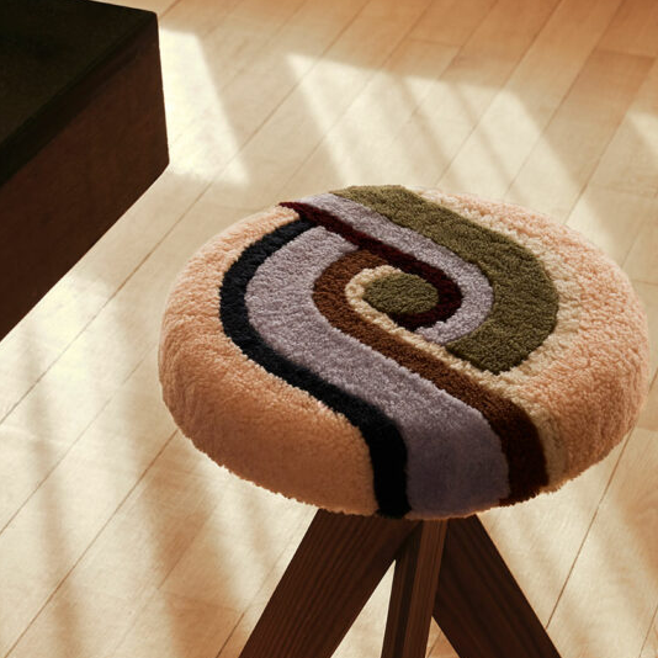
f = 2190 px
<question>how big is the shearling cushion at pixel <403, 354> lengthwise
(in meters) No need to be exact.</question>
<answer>About 0.3 m</answer>
